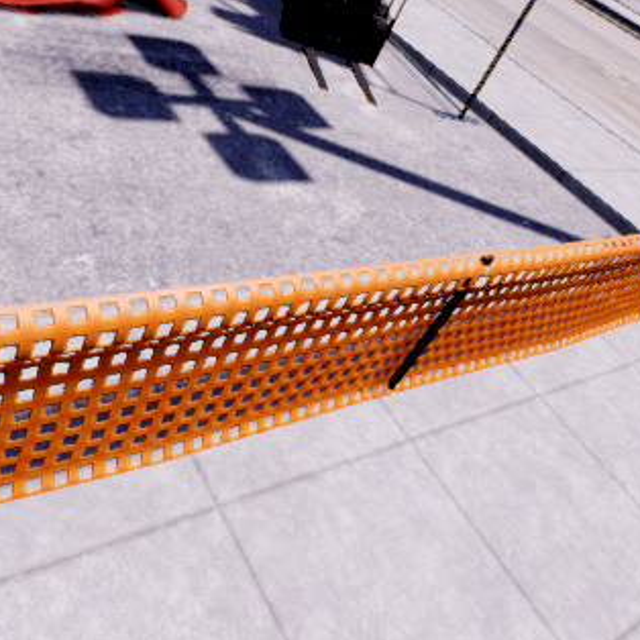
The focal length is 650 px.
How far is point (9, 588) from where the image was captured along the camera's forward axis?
2.27 metres

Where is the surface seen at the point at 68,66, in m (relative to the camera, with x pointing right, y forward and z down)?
(-2.21, 5.37, -2.22)

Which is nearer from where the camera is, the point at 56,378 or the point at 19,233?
the point at 56,378

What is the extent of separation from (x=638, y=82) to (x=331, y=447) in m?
15.2

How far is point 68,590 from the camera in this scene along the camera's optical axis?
236 cm

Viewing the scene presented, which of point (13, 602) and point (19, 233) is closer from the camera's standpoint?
point (13, 602)

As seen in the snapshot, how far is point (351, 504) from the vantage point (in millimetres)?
3219

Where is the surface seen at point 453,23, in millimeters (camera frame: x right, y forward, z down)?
(2269, 11550, -5209)

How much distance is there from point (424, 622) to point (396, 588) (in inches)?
6.8

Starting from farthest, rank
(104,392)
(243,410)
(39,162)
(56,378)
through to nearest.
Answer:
(39,162), (243,410), (104,392), (56,378)

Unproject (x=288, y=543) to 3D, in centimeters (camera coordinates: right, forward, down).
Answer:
(-16, 292, 97)

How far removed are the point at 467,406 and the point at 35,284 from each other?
105 inches

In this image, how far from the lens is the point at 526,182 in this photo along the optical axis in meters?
7.73

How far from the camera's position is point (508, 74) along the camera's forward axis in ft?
34.2

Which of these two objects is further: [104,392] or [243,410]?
[243,410]

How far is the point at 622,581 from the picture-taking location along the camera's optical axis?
3.65 metres

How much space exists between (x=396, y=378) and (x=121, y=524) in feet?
5.85

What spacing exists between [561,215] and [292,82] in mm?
3273

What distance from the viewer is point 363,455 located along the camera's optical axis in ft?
11.4

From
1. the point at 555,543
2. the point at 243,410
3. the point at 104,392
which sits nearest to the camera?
the point at 104,392

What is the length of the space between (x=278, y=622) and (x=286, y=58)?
21.5 feet

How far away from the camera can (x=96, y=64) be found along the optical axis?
18.4 ft

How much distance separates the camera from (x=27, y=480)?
257 centimetres
